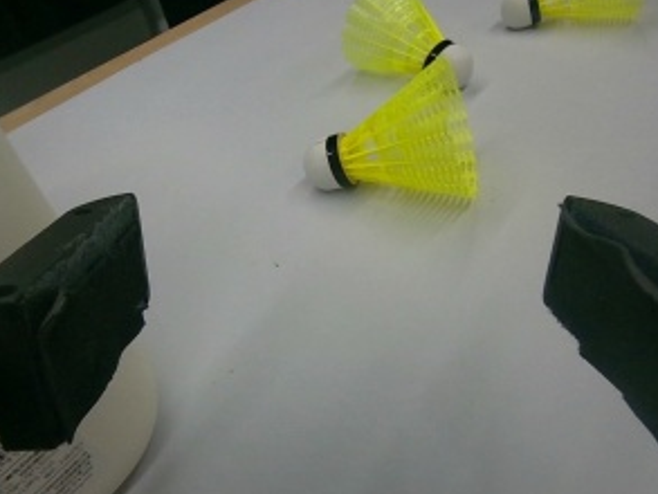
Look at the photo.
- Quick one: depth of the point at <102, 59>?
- About 170.4cm.
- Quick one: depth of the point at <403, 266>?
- About 20.7cm.
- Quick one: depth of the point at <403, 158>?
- About 22.6cm.
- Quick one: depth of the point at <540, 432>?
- About 14.9cm.
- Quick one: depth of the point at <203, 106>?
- About 35.0cm.
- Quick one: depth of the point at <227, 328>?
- About 19.7cm.
